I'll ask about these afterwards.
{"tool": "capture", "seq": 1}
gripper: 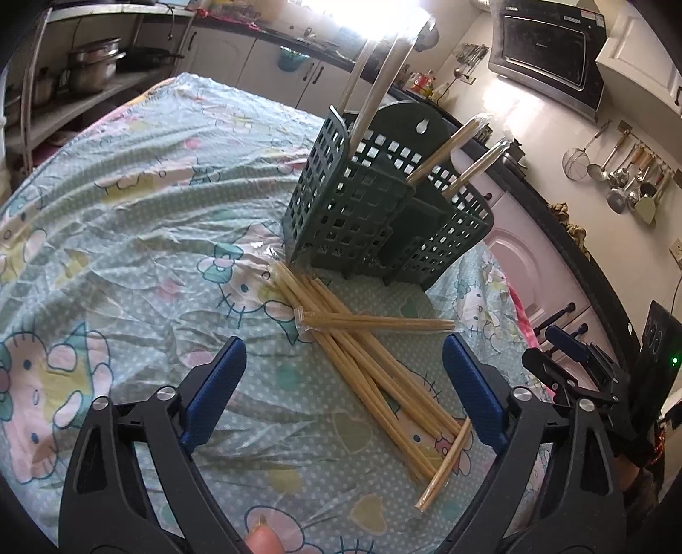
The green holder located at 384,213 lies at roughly 0.193 meters from the camera.
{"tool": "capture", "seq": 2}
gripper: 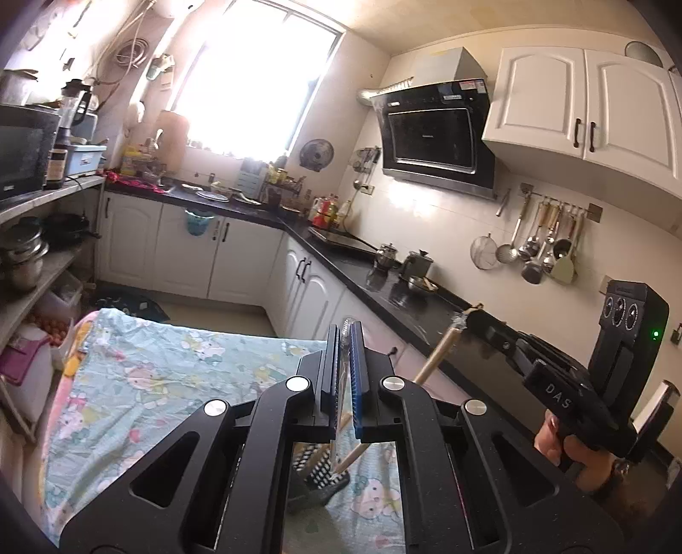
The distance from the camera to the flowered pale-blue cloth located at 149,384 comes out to 0.380 meters.
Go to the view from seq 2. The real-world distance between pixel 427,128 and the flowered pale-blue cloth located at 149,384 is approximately 1.543 meters.
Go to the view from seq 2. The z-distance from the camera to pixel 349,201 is 1.947 meters.
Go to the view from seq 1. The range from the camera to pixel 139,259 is 0.145 meters.
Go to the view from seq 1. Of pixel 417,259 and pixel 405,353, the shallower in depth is pixel 405,353.
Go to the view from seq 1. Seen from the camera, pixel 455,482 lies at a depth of 0.144 meters.
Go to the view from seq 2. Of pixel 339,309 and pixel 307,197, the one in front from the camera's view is pixel 339,309.
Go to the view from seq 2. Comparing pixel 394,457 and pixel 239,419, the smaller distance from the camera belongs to pixel 239,419.
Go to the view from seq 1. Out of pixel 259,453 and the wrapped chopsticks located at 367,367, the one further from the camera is the wrapped chopsticks located at 367,367.
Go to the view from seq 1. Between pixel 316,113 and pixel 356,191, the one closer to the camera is pixel 356,191.
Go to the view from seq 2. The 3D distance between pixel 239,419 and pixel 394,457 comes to 0.524 meters.
